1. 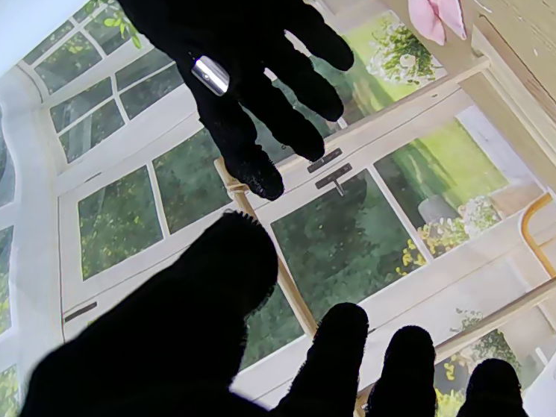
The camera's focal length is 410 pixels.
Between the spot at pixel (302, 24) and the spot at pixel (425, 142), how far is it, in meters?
0.519
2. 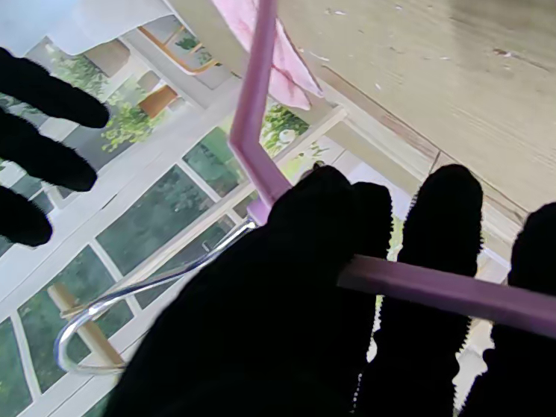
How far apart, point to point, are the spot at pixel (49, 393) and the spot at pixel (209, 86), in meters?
0.661
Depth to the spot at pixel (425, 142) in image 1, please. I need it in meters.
0.721
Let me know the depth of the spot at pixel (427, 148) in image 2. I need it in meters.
0.379
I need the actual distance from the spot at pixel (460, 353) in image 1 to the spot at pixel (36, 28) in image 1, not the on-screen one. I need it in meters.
1.262
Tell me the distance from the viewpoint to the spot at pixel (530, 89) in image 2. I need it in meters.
0.213
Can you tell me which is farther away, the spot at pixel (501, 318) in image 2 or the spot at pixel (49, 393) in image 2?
spot at pixel (49, 393) in image 2
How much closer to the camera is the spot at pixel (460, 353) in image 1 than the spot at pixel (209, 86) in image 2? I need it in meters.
0.409
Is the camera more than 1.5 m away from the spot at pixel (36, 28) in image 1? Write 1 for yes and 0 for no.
0
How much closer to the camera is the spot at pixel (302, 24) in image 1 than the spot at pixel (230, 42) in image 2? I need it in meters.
0.423
